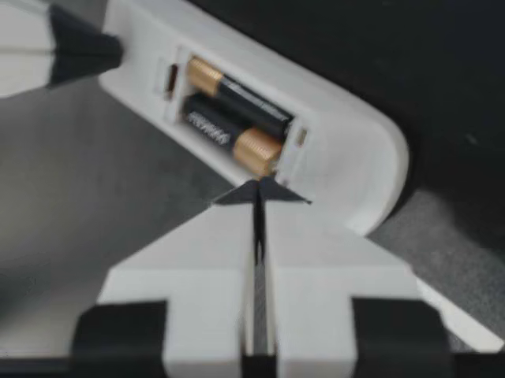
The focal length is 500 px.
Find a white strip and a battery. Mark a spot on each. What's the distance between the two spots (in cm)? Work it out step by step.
White strip: pixel (460, 323), depth ≈ 16.5 cm
Battery: pixel (232, 131), depth ≈ 17.7 cm
Difference across the image ≈ 9.9 cm
Depth difference = 17.7 - 16.5 = 1.2 cm
Straight-line distance = √(difference across the image² + depth difference²) = √(9.9² + 1.2²) = 10.0 cm
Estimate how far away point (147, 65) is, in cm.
19.4
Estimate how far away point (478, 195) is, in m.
0.151
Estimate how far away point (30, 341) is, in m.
0.396
